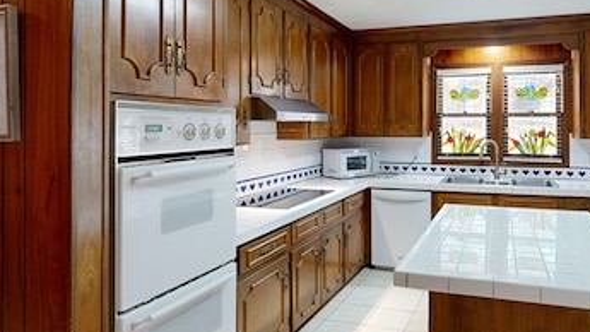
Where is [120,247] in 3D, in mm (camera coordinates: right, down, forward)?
(-585, 288, 1755)

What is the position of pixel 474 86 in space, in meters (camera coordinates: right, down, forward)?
(1.88, -0.83, 4.39)

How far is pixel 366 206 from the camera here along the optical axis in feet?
14.1

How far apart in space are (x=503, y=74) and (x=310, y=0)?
81.8 inches

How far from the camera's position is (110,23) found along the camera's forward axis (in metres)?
1.72

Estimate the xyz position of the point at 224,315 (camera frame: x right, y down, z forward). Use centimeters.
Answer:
(-31, 71, 224)

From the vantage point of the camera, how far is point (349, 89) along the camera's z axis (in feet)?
15.3

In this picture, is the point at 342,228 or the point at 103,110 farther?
the point at 342,228

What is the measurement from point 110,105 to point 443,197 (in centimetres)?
298

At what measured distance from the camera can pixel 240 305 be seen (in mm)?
2443

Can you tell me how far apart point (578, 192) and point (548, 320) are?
2.30 metres

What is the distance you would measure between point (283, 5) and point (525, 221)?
7.63 ft

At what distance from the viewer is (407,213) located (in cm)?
408

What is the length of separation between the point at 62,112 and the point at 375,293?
2832mm

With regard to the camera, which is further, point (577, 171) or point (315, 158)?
point (315, 158)

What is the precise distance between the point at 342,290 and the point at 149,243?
7.74 feet

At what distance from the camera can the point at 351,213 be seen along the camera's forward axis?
3962mm

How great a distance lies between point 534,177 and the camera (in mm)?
4024

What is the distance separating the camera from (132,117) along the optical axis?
1.81 meters

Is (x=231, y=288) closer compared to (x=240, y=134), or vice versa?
(x=231, y=288)

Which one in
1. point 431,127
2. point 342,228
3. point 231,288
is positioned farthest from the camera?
point 431,127

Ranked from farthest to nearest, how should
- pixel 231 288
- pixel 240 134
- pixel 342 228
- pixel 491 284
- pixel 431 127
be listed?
pixel 431 127, pixel 342 228, pixel 240 134, pixel 231 288, pixel 491 284

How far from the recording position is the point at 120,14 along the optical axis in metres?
1.76
